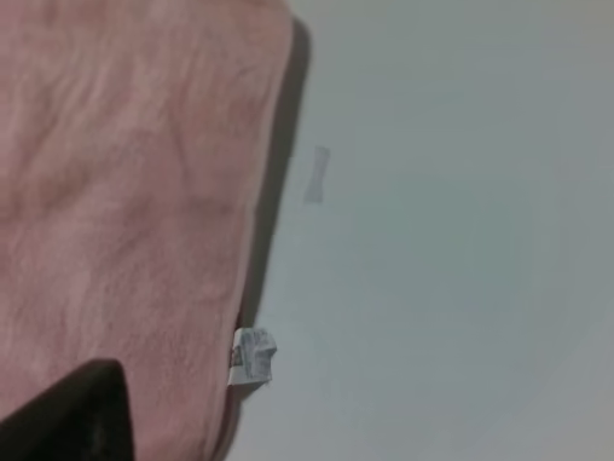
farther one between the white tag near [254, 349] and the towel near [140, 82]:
towel
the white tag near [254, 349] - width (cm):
2.1
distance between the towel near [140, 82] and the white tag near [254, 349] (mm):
180
